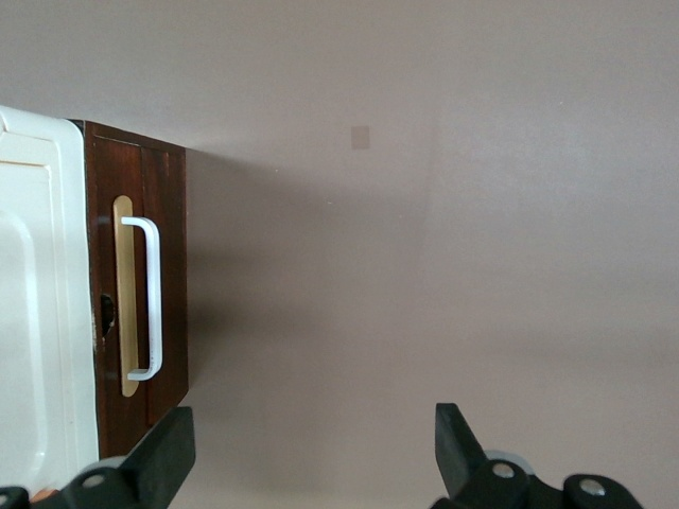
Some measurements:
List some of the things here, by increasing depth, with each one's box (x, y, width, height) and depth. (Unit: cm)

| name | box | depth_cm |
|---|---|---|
| white plastic tray | [0, 106, 98, 386] | 32.3 |
| brown wooden cabinet | [75, 122, 113, 336] | 45.3 |

